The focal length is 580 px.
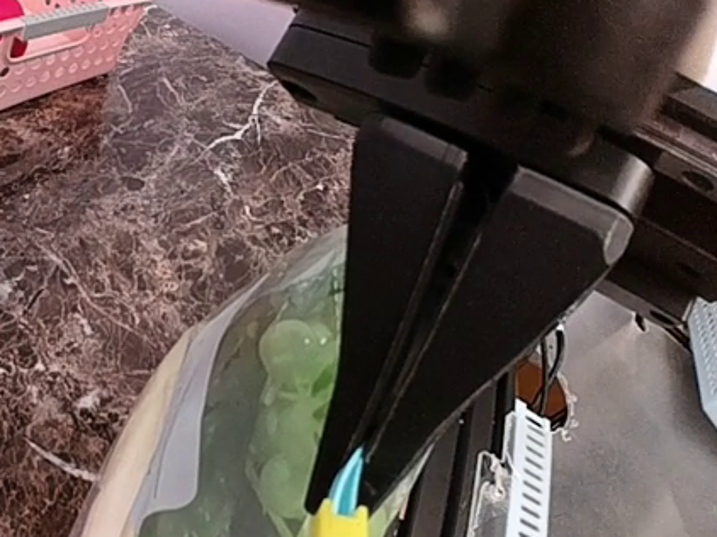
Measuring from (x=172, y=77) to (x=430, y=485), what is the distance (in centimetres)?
41.2

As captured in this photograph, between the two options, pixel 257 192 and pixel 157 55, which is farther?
pixel 157 55

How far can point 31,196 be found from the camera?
0.324 m

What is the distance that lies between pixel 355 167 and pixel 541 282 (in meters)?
0.036

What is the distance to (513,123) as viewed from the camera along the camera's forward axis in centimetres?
8.8

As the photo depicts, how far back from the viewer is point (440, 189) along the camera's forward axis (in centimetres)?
9.1

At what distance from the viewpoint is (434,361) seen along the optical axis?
9.6 cm

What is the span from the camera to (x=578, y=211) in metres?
0.083

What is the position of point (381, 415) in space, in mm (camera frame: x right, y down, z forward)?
(4, 27, 103)

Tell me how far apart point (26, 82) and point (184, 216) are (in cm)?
15.8

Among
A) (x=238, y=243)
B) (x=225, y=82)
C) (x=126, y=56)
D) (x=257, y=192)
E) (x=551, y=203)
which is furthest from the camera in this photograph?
(x=225, y=82)

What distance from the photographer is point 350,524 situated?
8.8 cm

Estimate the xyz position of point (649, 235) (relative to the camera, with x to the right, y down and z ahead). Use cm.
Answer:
(5.7, -0.7, 10.5)

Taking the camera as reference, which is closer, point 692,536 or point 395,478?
point 395,478

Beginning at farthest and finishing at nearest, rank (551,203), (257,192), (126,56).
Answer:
(126,56)
(257,192)
(551,203)

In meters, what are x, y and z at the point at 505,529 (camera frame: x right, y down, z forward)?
(0.097, 0.166, 0.342)

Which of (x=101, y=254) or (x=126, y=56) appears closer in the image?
(x=101, y=254)

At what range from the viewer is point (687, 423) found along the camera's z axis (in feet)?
1.936

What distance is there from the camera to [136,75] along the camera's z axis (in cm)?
47.6

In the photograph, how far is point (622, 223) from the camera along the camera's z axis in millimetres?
82

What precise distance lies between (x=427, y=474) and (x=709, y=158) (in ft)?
0.983

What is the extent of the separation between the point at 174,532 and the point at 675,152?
145 mm

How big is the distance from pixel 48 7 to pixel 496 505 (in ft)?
1.817
